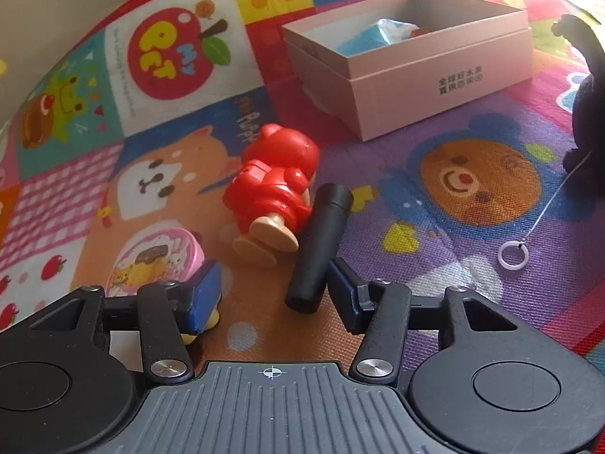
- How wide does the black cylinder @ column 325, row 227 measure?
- 1.8 centimeters
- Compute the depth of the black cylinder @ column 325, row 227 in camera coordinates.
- 16.9 centimeters, roughly.
